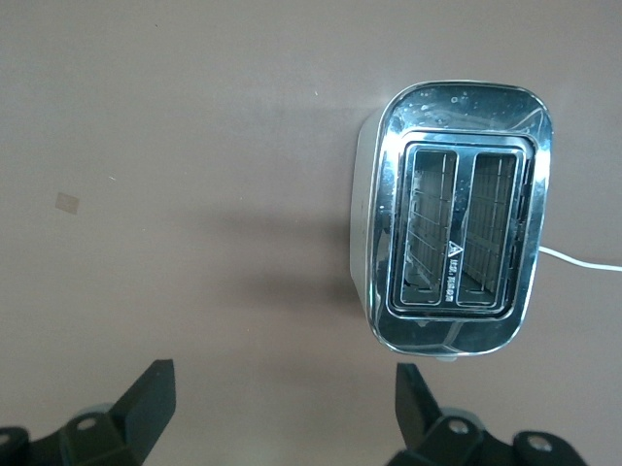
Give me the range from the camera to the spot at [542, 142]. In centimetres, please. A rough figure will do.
32 cm

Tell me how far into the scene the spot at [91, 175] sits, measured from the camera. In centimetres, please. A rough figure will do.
50 cm

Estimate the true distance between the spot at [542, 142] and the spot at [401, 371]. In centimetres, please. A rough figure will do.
27 cm

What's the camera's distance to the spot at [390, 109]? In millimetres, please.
316 mm

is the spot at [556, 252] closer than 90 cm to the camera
yes

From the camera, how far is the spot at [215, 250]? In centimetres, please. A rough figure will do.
52 cm

